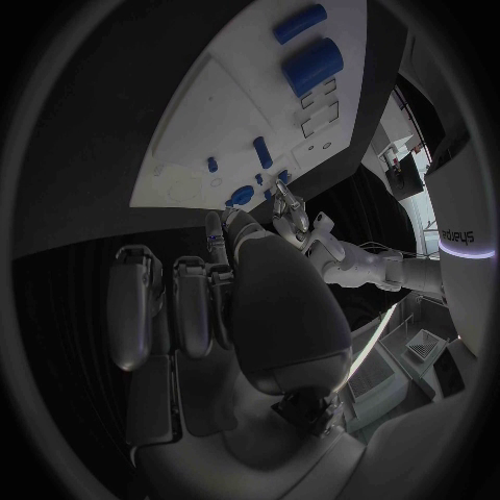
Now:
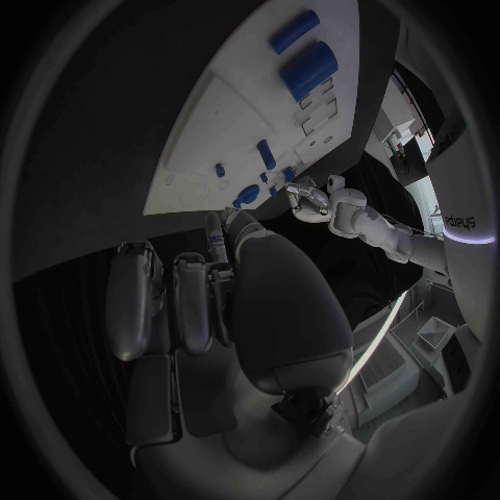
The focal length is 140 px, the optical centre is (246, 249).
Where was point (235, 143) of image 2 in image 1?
[230, 136]
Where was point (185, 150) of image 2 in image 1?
[176, 138]
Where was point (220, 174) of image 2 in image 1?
[212, 169]
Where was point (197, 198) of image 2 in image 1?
[187, 194]
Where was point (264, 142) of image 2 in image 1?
[261, 139]
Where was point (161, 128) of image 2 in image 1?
[152, 112]
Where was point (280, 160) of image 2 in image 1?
[277, 162]
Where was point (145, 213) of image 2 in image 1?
[131, 204]
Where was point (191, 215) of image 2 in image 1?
[180, 211]
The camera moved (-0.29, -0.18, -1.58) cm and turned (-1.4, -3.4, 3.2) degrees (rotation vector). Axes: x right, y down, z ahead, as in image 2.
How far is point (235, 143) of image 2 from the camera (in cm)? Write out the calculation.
Match in image 1: (230, 136)
Lens distortion: too large to triangulate
Depth by eye ≈ 17.0 cm
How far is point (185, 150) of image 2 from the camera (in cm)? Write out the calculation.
Match in image 1: (176, 138)
Lens distortion: too large to triangulate
Depth by eye ≈ 14.0 cm
